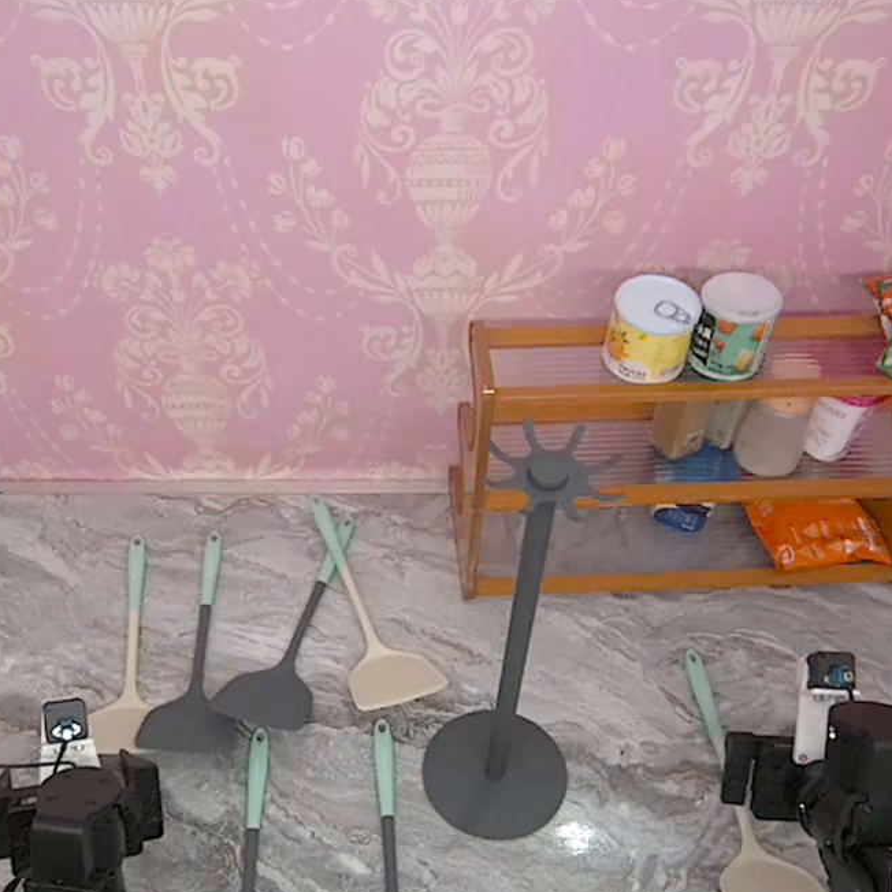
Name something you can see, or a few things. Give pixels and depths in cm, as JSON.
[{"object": "white pink bottle", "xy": [836, 417], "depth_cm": 98.5}, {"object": "yellow pineapple can", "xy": [649, 338], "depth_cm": 87.6}, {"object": "pink lid white jar", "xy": [772, 434], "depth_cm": 100.7}]
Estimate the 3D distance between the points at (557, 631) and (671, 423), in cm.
25.0
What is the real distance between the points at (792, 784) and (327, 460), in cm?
64.8
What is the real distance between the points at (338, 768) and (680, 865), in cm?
33.1
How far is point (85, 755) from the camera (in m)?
0.785
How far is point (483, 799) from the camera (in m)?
0.973
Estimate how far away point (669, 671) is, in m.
1.065
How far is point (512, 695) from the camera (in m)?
0.876
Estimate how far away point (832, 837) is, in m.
0.747
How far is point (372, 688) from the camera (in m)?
1.025
